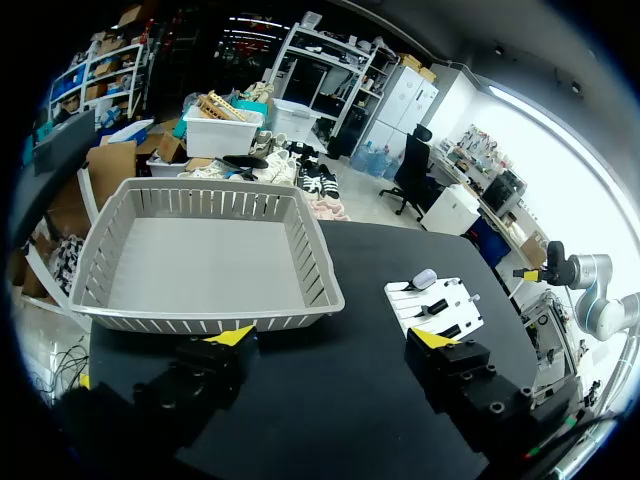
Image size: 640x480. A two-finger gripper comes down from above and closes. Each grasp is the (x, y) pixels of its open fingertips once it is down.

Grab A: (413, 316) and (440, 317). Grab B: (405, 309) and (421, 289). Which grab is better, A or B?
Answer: A

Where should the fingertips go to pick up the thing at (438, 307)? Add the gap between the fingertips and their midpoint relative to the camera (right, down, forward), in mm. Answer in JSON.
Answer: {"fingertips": [[420, 299], [435, 327]], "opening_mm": 65, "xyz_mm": [184, 122, 377]}

